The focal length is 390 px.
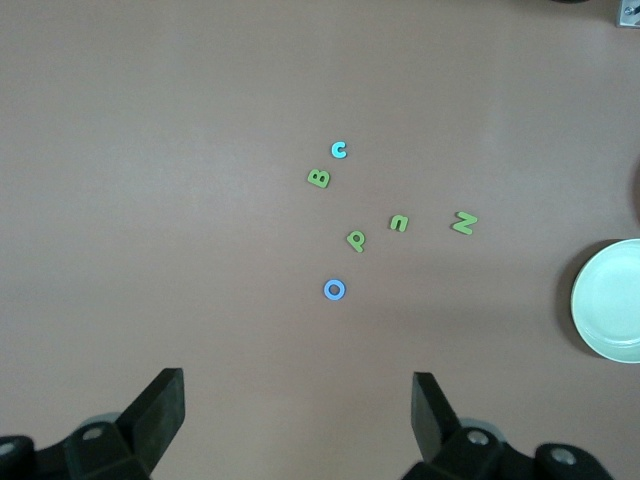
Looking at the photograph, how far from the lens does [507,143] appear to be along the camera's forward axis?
1.992ft

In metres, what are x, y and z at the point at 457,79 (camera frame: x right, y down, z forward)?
(0.209, -0.257, 0.601)

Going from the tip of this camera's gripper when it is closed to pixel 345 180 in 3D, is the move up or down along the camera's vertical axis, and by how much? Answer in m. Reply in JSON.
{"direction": "up", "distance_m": 0.163}

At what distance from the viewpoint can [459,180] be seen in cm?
61.2

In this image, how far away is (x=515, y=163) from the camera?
60.9cm

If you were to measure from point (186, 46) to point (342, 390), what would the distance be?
0.603 meters

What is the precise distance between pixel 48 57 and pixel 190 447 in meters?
0.669

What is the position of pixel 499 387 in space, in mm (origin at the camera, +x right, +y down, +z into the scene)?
(291, 236, 635)

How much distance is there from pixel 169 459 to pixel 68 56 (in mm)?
674

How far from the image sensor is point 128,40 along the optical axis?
600 millimetres

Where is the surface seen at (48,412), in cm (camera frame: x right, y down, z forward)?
(-46.1, 28.2, 64.5)

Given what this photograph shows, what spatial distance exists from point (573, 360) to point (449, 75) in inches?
19.80

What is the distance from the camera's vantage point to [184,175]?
615mm

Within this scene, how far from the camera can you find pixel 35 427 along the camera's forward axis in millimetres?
647

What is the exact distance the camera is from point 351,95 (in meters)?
0.604

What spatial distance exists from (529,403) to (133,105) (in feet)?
2.636

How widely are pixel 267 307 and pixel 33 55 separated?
21.24 inches

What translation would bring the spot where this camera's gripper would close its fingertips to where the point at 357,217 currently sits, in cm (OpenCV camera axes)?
(6.5, -10.5, 45.4)

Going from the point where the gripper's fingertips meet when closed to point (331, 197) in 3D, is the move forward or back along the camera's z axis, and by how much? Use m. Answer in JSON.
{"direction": "forward", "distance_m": 0.452}

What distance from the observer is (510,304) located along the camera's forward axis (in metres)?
0.625

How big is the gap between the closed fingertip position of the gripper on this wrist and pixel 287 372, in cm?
49.7

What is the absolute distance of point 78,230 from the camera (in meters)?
0.623
